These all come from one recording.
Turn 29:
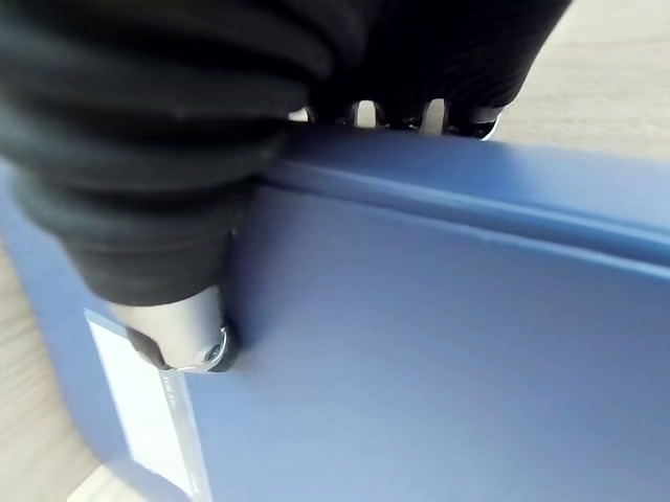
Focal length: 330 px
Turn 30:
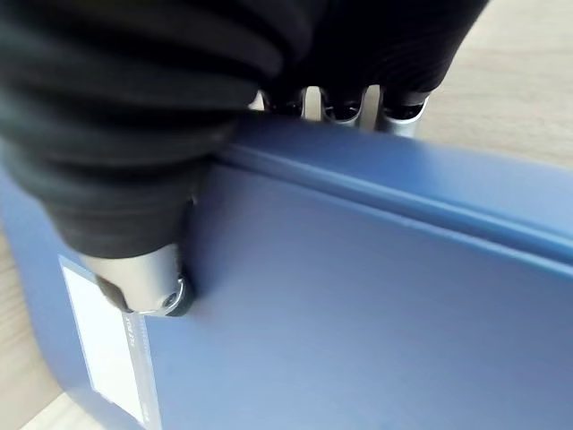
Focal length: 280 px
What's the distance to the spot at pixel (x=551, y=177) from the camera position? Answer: Looking through the camera, the spot at pixel (x=551, y=177) is about 6.9 centimeters away.
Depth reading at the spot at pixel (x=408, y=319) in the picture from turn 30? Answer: Along the camera's viewing axis, the spot at pixel (x=408, y=319) in the picture from turn 30 is 6.8 centimeters out.
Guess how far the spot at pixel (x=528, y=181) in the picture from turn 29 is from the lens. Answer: As far as I can tell, the spot at pixel (x=528, y=181) in the picture from turn 29 is 6.2 centimeters from the camera.
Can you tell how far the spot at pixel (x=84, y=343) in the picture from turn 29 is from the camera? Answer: The depth of the spot at pixel (x=84, y=343) in the picture from turn 29 is 16.5 centimeters.
